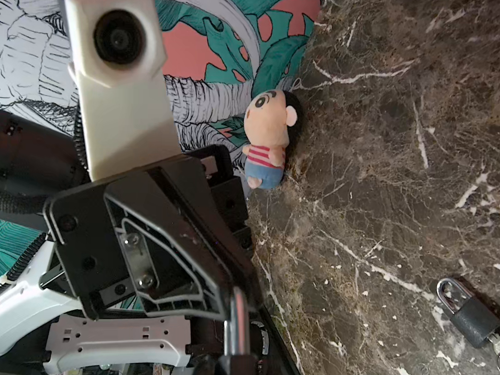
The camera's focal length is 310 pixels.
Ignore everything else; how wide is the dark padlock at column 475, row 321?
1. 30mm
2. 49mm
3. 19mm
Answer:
1
